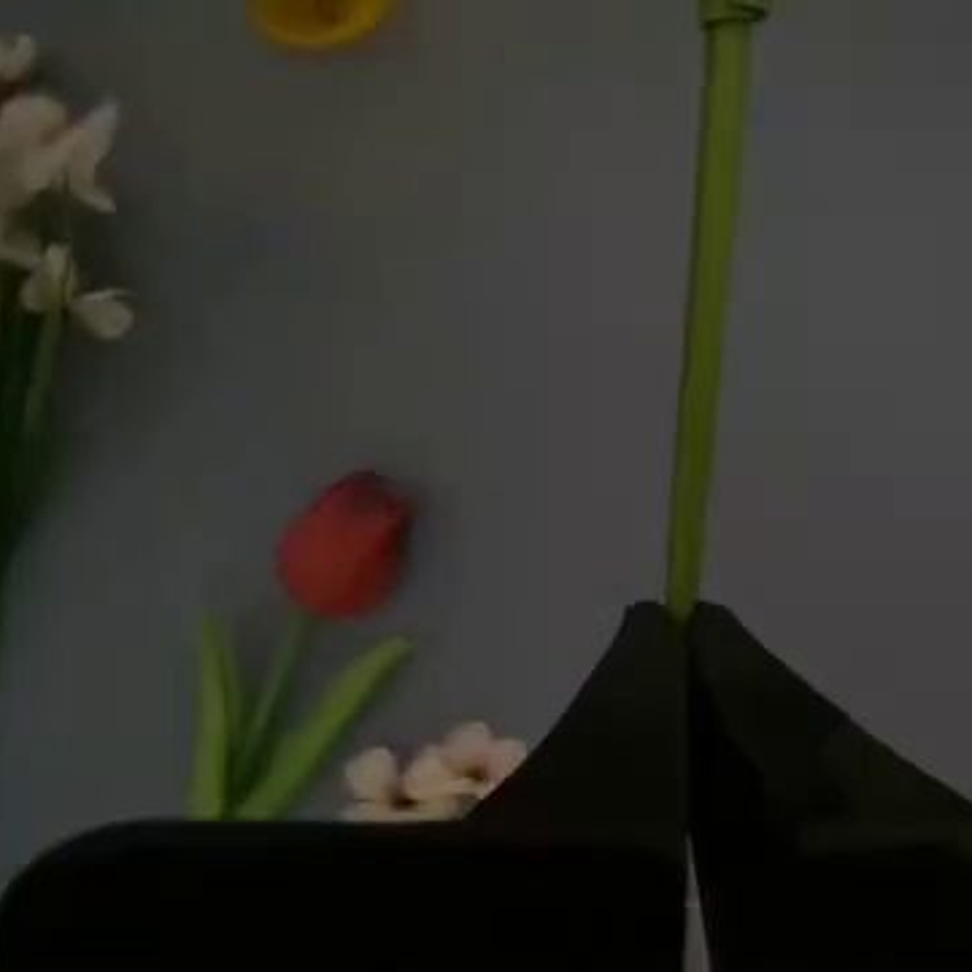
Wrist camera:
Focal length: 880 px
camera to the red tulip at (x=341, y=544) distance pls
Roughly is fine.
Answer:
10 inches.
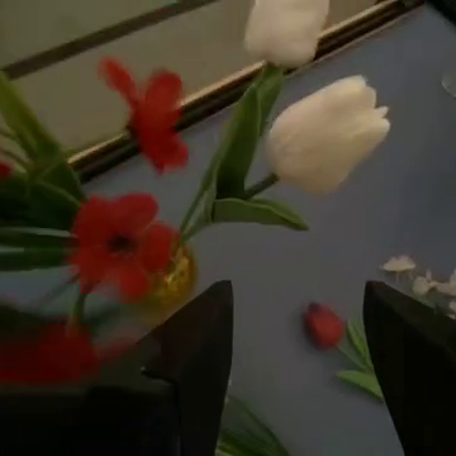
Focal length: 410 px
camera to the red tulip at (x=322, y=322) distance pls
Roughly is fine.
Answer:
16 inches.
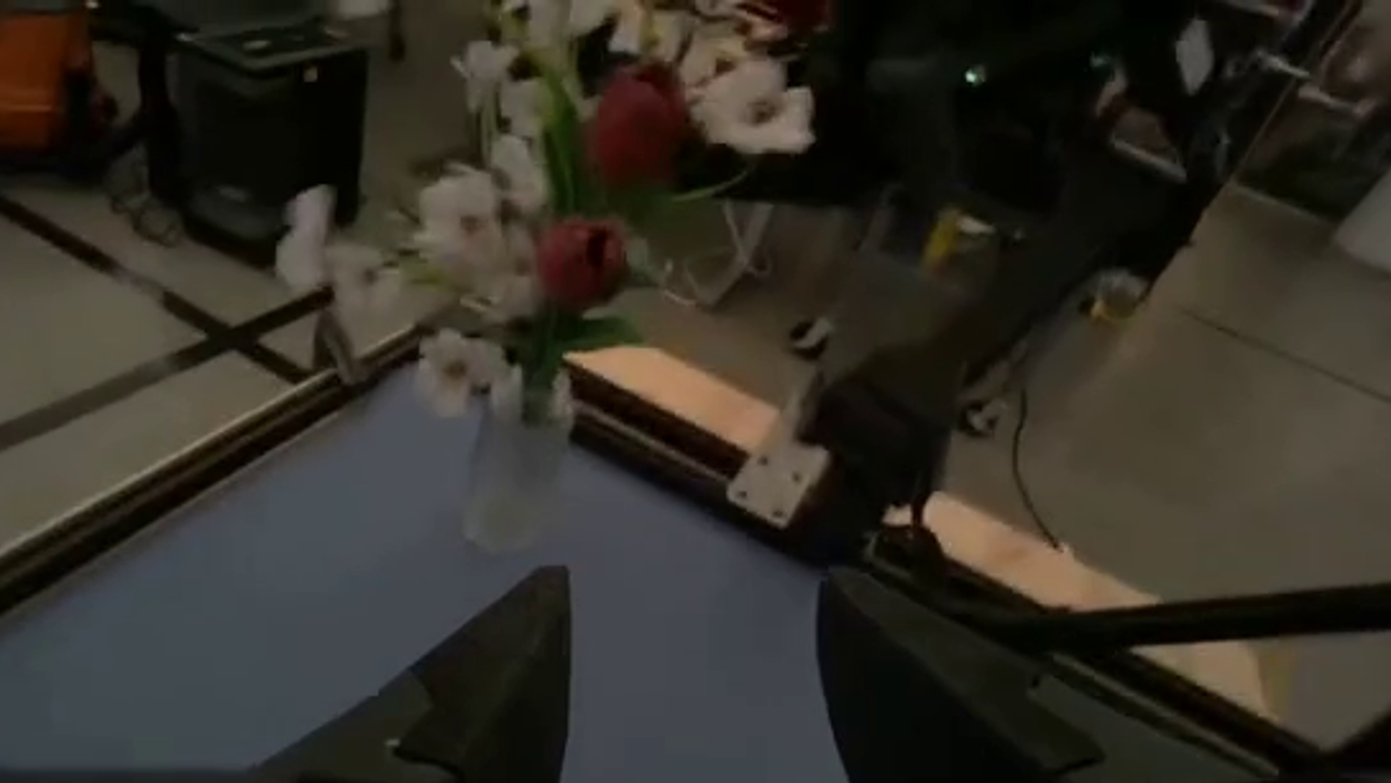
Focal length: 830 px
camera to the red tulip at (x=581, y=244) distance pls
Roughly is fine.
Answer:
14 inches.
